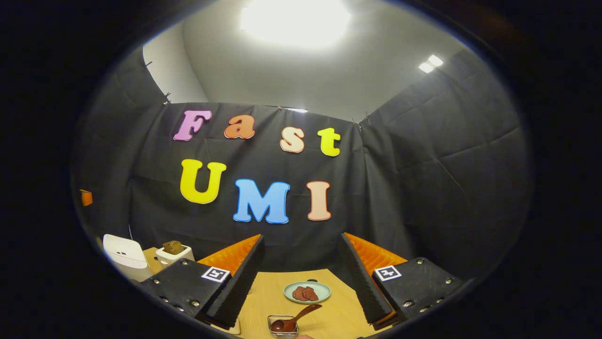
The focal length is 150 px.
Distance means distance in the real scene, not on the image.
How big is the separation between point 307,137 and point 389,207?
0.874 metres

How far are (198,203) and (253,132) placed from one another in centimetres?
70.9

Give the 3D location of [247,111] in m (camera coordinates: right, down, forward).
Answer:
(-0.460, -0.569, 1.140)

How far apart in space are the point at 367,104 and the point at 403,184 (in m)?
2.275

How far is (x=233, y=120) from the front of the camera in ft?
3.497

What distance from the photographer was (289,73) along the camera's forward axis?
2.078 m

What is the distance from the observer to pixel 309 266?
0.840 meters

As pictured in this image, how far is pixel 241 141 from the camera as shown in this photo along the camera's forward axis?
103.9 centimetres

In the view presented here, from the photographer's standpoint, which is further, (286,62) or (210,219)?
(286,62)

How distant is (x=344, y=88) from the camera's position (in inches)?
85.78

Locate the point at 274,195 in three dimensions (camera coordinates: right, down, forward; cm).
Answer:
(-17.5, 17.9, 98.3)

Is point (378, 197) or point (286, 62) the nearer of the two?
point (378, 197)

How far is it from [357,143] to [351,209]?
67.9cm

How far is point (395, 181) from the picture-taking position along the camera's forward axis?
2.898 feet

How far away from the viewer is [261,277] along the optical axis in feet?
1.974

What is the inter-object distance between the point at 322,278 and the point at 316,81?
283.6 centimetres

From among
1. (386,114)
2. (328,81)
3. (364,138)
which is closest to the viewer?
(386,114)

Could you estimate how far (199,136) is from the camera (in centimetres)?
94.4

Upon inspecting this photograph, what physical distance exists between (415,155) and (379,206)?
1.485ft

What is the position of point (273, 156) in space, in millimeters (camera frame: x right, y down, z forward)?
(-198, -119, 1081)

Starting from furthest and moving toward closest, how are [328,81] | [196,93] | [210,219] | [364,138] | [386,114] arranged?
[196,93]
[328,81]
[364,138]
[386,114]
[210,219]

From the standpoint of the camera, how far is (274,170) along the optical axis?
1043 mm
